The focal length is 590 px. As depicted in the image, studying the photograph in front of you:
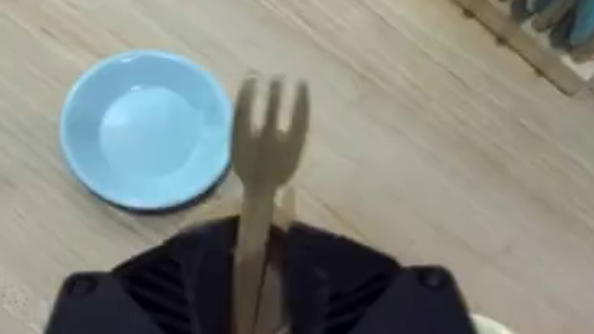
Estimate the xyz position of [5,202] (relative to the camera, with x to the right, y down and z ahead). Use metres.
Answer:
(-0.128, 0.015, 0.250)

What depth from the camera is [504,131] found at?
0.316 metres

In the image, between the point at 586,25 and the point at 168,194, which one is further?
the point at 586,25

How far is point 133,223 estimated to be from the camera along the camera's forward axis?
25.7 cm

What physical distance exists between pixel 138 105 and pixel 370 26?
0.133 meters

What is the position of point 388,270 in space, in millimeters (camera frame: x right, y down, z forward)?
(24, 27, 155)

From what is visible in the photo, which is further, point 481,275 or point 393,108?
point 393,108

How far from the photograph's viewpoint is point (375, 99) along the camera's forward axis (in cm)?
30.8

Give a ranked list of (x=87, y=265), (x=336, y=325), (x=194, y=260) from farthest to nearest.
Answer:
1. (x=87, y=265)
2. (x=194, y=260)
3. (x=336, y=325)

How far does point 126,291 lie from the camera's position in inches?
5.77

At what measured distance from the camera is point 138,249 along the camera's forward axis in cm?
25.4

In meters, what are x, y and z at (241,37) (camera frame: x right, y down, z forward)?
(-0.029, -0.066, 0.306)

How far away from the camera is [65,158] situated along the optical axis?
26.2 cm

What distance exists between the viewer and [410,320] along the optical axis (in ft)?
0.443

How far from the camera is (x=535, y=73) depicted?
1.098 feet

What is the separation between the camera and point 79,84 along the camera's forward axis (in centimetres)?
26.5

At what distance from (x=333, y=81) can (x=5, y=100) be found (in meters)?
0.159

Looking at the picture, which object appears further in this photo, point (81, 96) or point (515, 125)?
point (515, 125)

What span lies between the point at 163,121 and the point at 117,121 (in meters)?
0.021

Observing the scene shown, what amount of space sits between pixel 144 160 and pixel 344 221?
0.318 feet

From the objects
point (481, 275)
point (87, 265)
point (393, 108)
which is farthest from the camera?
point (393, 108)

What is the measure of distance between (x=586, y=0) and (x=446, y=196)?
0.109m

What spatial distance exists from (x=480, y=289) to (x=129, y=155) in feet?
0.568
